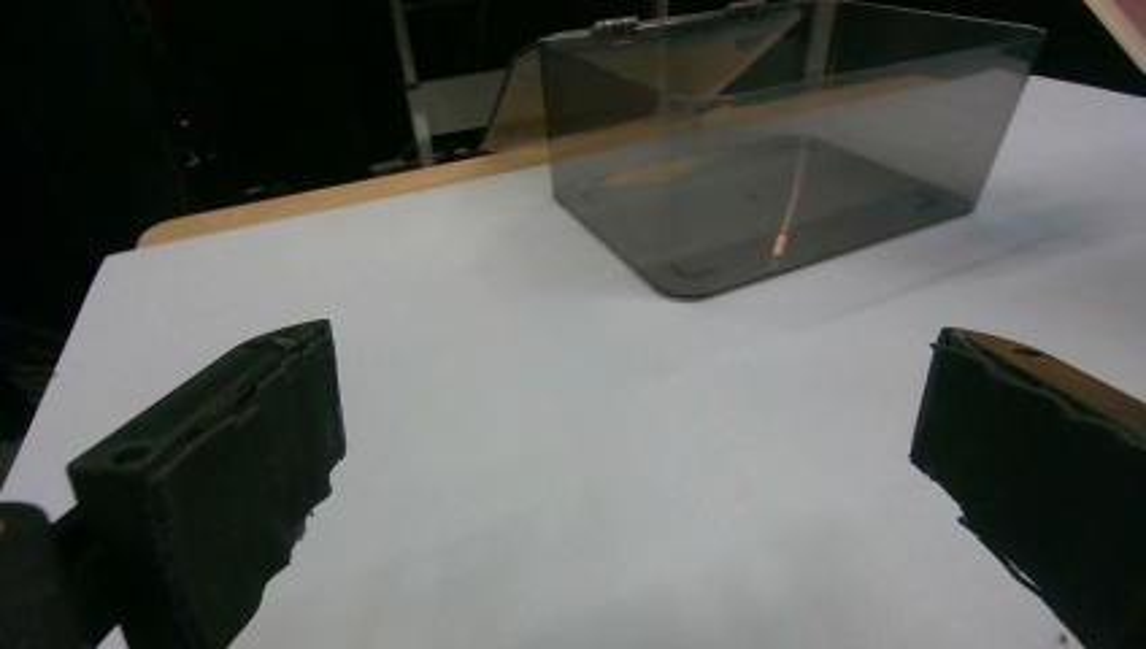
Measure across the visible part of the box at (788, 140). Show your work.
True size ≈ 26.0 cm
Edges: (551, 172), (1012, 111)
Size in pixels = √((1012 - 551)² + (172 - 111)²) = 465 px
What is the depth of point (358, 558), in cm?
18.5
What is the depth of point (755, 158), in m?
0.256
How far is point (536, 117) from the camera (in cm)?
44.4
